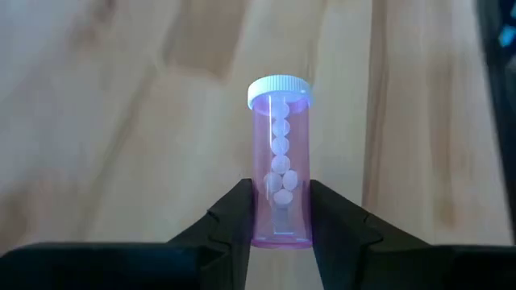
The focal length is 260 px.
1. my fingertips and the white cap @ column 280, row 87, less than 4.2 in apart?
Yep.
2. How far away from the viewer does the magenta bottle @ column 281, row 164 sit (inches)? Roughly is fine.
4 in.
